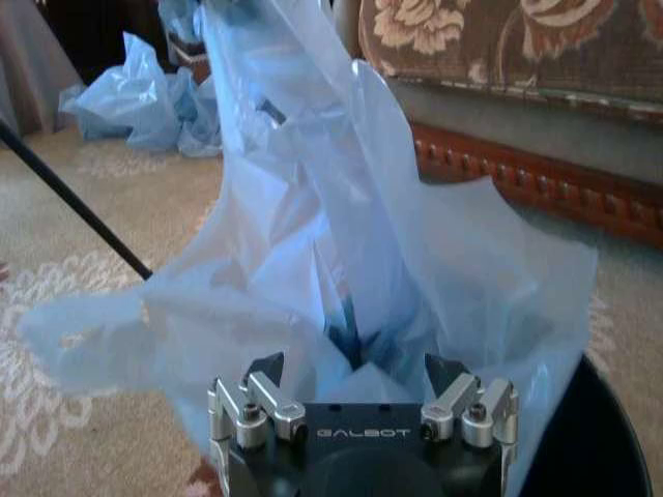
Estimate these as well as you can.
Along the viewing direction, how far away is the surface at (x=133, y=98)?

approximately 40.1 inches

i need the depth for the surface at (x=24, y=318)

approximately 25.2 inches

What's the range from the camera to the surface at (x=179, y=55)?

approximately 52.3 inches

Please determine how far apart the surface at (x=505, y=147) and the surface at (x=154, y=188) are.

approximately 36.7 inches

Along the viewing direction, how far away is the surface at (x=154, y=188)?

approximately 38.9 inches

